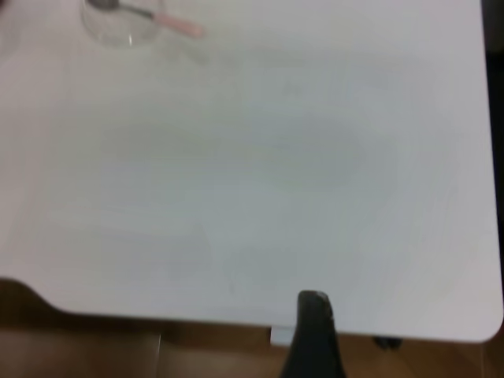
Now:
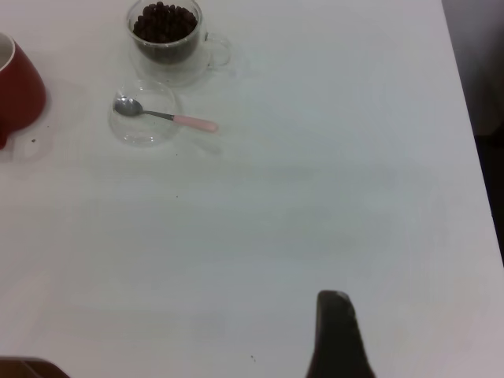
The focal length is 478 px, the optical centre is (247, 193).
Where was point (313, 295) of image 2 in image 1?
[297, 221]
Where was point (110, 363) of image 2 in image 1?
[86, 281]
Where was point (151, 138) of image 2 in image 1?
[129, 40]
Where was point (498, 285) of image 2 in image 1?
[487, 218]
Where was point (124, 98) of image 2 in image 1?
out of view
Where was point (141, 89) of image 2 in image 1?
out of view
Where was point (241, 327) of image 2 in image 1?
[221, 250]
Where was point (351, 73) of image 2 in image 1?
out of view
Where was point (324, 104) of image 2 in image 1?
[325, 8]
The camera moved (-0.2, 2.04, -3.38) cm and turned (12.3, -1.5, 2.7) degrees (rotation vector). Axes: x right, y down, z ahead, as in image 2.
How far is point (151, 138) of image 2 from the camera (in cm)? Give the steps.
In image 1: (129, 40)
Lens distortion: small
Corrected for the turn = (129, 40) rotated by (-12.3, 1.5, -2.7) degrees = (143, 153)
Shift in y = 153 − 138 = 15 px
Pixels from centre = 153 − 193 = -40 px
Depth = (focal length × move down − pixels from centre × move ahead) ÷ shift = (478 × 2.04 − (-40) × (-3.38)) ÷ 15 = (975.12 − 135.2) ÷ 15 = 839.92 ÷ 15 = 56.0 cm
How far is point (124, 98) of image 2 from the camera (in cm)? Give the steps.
In image 1: out of view, so can't triangulate
Depth ≈ 58.2 cm
